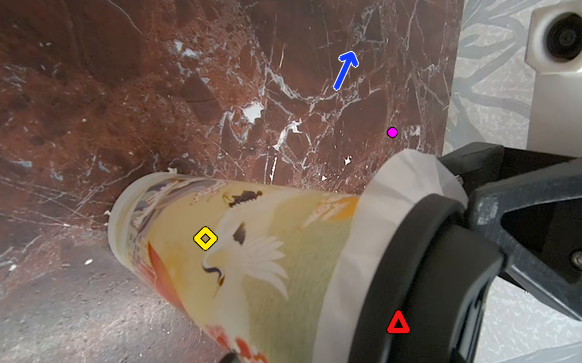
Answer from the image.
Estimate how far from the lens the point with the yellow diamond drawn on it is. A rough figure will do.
5 inches

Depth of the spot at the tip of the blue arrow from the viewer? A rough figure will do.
14 inches

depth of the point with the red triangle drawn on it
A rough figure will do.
3 inches

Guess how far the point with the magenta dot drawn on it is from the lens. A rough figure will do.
19 inches

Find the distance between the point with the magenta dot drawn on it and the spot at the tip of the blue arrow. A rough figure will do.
6 inches

